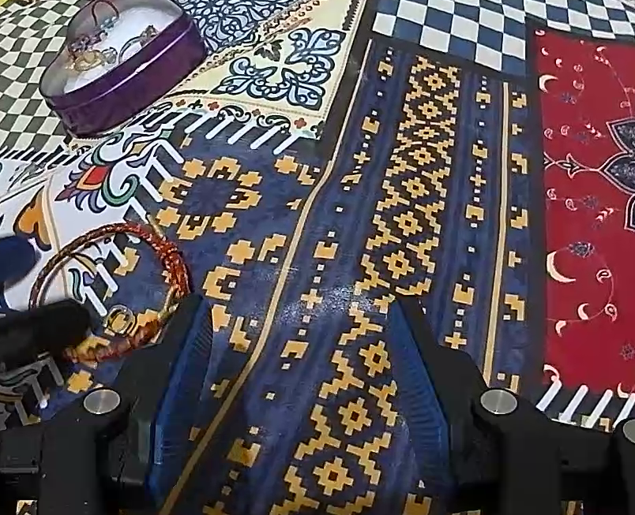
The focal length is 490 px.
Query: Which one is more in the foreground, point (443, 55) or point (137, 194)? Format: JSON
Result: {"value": "point (137, 194)"}
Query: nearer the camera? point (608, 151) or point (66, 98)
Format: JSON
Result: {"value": "point (608, 151)"}
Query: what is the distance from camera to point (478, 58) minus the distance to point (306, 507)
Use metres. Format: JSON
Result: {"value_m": 0.11}
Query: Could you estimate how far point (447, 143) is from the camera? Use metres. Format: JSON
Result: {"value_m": 0.20}
